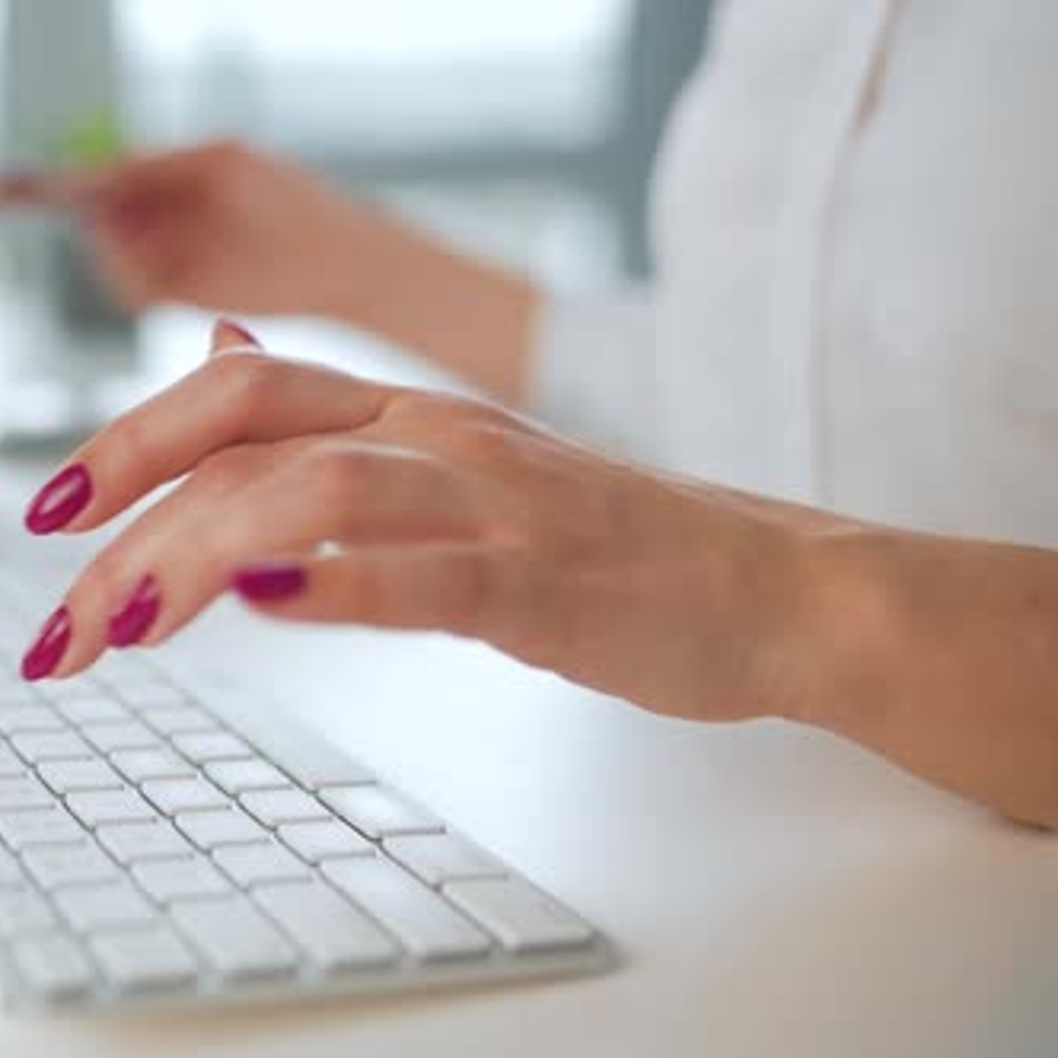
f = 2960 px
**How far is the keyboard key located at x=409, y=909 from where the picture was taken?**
Its depth is about 23.9 inches.

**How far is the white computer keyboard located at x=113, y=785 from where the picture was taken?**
Its depth is about 26.3 inches.

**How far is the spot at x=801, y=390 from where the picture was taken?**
Its depth is about 38.1 inches.

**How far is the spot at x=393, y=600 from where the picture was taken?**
Its depth is about 24.3 inches.

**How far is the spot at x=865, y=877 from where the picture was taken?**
Its depth is about 25.9 inches.

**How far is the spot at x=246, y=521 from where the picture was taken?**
Its depth is about 24.9 inches.

